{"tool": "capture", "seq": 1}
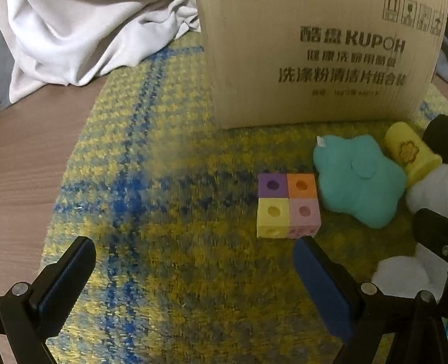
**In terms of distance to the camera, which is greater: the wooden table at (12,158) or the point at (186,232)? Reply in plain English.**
Of the wooden table at (12,158) and the point at (186,232), the camera is farther from the wooden table at (12,158).

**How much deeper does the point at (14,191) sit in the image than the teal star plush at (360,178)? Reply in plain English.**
Along the optical axis, the point at (14,191) lies beyond the teal star plush at (360,178) by 5.5 centimetres.

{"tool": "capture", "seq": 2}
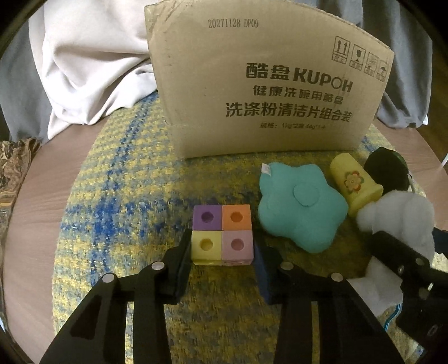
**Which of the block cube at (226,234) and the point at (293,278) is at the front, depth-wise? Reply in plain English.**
Measured from the camera, the closer of the block cube at (226,234) and the point at (293,278) is the point at (293,278).

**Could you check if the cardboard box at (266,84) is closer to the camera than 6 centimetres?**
No

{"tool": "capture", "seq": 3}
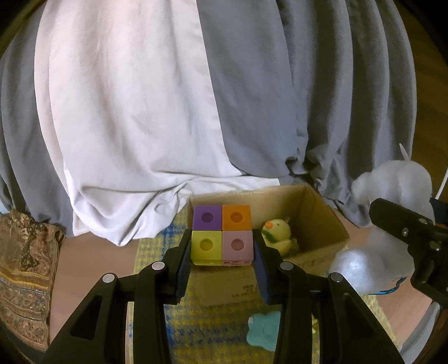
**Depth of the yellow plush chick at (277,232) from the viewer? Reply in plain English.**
Seen from the camera, the yellow plush chick at (277,232) lies at a depth of 30.9 centimetres.

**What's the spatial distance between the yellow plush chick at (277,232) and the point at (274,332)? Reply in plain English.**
In the real scene, the yellow plush chick at (277,232) and the point at (274,332) are separated by 18.8 centimetres, point to point.

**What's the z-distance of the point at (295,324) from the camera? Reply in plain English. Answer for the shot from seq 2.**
The distance between the camera and the point at (295,324) comes out to 4.3 centimetres.

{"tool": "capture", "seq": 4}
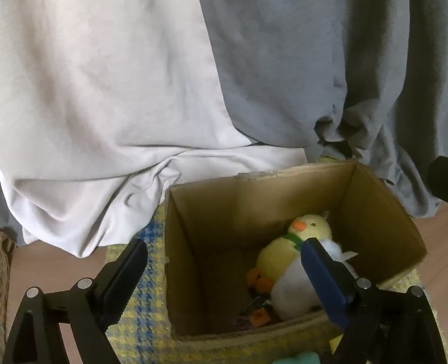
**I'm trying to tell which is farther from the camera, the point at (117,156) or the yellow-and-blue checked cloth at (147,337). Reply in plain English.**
Of the point at (117,156) and the yellow-and-blue checked cloth at (147,337), the camera is farther from the point at (117,156).

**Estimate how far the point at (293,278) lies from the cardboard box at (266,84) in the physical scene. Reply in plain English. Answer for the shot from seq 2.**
Straight-line distance, the cardboard box at (266,84) to the point at (293,278): 12.9 centimetres.

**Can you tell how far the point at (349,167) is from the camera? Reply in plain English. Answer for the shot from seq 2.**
Looking through the camera, the point at (349,167) is about 12.7 centimetres away.

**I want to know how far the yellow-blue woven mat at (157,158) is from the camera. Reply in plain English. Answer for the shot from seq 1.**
The yellow-blue woven mat at (157,158) lies at roughly 20.5 centimetres from the camera.

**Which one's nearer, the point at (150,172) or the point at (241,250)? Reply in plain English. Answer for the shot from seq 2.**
Comparing the point at (150,172) and the point at (241,250), the smaller distance from the camera belongs to the point at (241,250).

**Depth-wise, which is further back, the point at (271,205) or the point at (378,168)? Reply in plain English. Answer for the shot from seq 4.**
Ranking the point at (271,205) and the point at (378,168) by depth, the farther comes out as the point at (378,168).

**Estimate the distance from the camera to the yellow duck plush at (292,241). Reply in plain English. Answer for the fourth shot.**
Relative to the camera, the yellow duck plush at (292,241) sits at a depth of 23.9 centimetres.

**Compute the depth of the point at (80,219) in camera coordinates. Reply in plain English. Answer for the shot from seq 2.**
From where the picture was taken, the point at (80,219) is about 14.0 centimetres away.

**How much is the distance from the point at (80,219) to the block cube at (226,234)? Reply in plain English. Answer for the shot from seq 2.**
A straight line from the point at (80,219) to the block cube at (226,234) would be 16.0 centimetres long.

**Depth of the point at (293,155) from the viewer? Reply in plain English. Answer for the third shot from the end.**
The point at (293,155) lies at roughly 17.4 centimetres from the camera.

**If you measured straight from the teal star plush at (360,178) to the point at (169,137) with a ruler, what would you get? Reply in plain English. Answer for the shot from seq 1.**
Taking depth into account, the teal star plush at (360,178) and the point at (169,137) are 16.7 centimetres apart.

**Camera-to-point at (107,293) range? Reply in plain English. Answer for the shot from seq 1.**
The camera is separated from the point at (107,293) by 13.6 centimetres.

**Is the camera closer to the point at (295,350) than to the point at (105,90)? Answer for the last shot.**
Yes

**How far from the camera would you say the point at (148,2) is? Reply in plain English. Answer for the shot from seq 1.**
The camera depth at the point at (148,2) is 31.7 centimetres.

